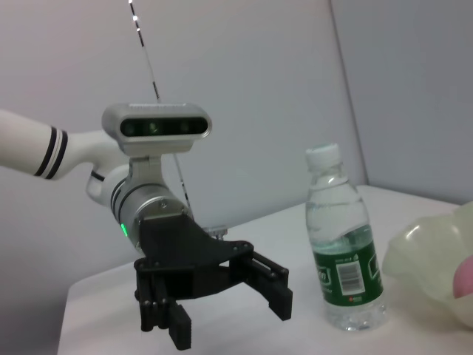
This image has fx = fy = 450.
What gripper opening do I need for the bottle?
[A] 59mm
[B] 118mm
[A]
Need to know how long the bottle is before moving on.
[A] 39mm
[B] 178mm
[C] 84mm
[B]
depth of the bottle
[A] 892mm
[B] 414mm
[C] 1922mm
[B]
